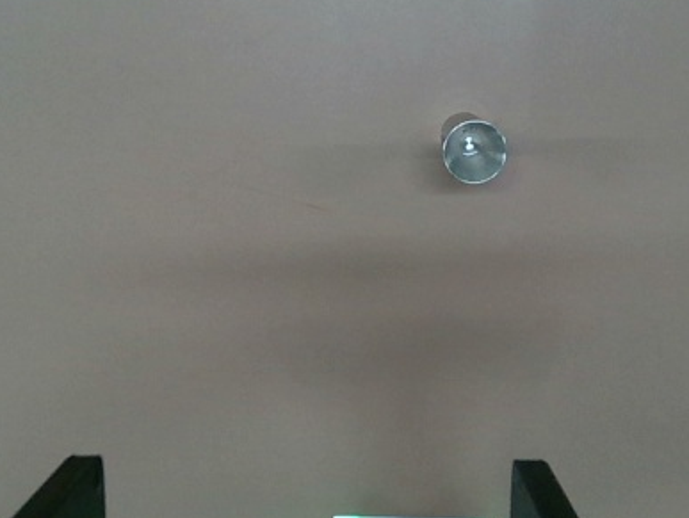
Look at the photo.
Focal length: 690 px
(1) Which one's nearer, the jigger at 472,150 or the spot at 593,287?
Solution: jigger at 472,150
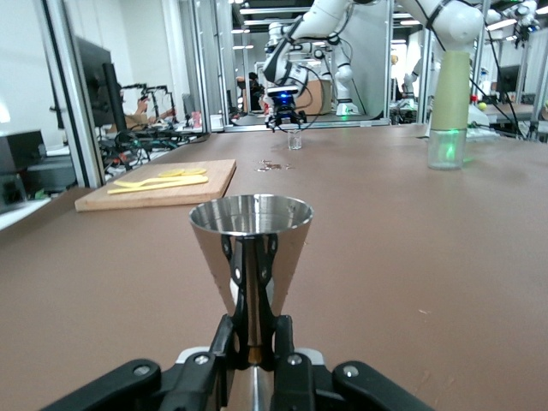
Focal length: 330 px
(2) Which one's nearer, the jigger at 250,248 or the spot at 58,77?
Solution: jigger at 250,248
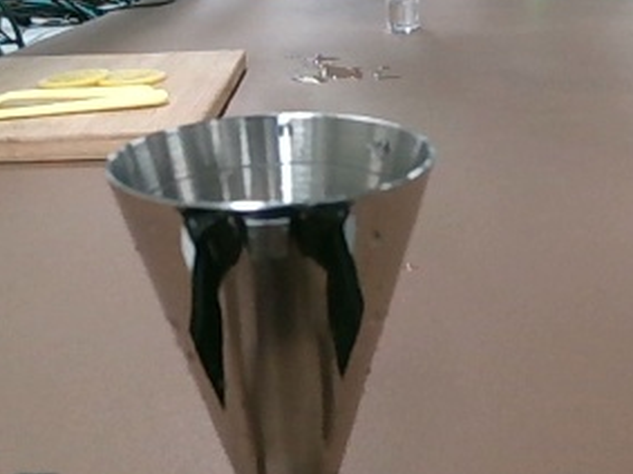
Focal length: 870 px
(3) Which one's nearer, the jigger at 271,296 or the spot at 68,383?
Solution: jigger at 271,296
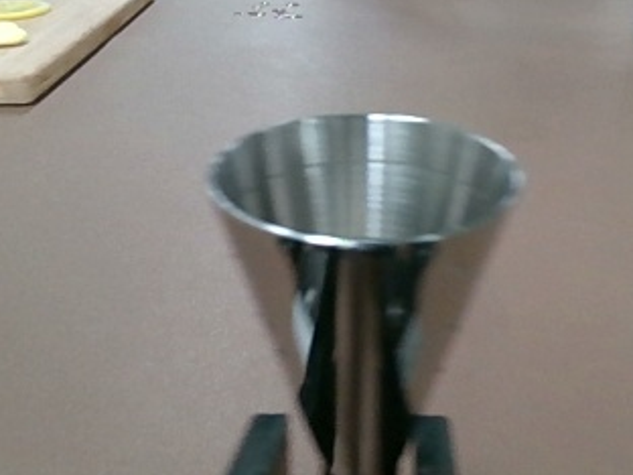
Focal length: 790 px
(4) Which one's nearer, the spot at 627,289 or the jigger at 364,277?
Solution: jigger at 364,277
